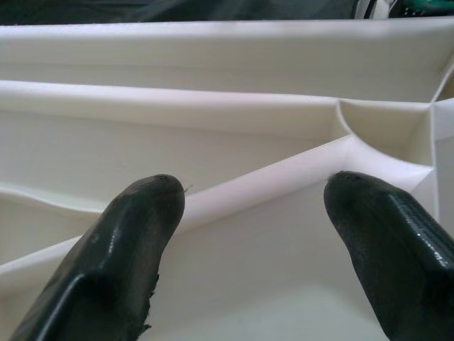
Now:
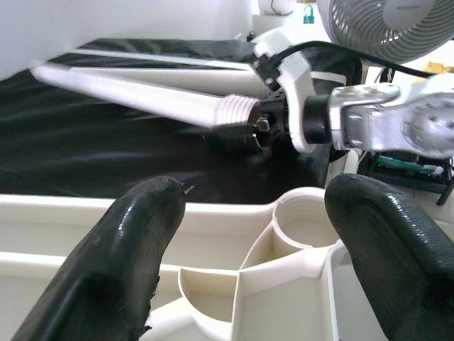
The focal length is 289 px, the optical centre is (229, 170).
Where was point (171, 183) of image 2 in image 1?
on the gripper
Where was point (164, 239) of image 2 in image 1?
on the gripper
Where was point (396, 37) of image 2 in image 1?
out of view
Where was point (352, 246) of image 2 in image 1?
on the gripper
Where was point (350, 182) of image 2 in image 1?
on the gripper
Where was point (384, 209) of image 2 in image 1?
on the gripper
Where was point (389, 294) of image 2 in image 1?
on the gripper
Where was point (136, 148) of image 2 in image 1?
out of view
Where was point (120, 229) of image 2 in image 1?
on the gripper
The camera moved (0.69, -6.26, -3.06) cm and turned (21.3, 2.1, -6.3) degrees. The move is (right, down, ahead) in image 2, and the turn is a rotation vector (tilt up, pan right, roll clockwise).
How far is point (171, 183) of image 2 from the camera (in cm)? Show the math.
In image 1: it moves with the camera, so can't triangulate
Depth by eye ≈ 9.2 cm
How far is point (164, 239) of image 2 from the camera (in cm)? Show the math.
In image 1: it moves with the camera, so can't triangulate
Depth by eye ≈ 8.6 cm
